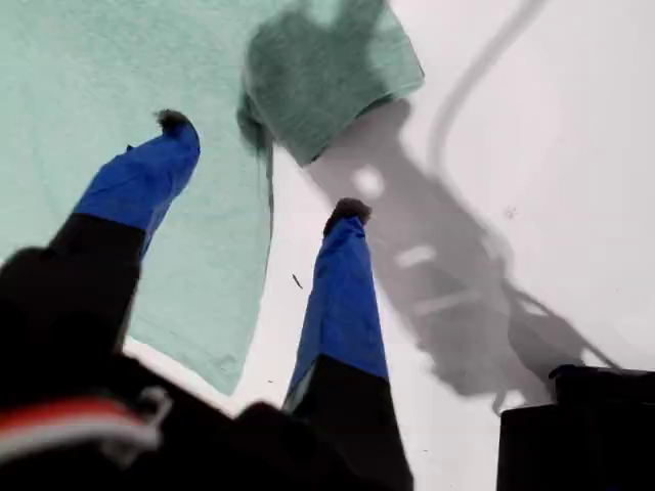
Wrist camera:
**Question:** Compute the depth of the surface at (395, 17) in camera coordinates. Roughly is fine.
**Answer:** 22 centimetres

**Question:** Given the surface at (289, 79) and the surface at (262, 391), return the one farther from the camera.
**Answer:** the surface at (262, 391)

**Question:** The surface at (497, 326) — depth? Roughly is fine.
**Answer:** 27 centimetres

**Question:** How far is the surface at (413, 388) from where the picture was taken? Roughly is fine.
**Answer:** 30 centimetres

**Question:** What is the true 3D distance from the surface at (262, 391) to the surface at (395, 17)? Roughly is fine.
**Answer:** 26 centimetres

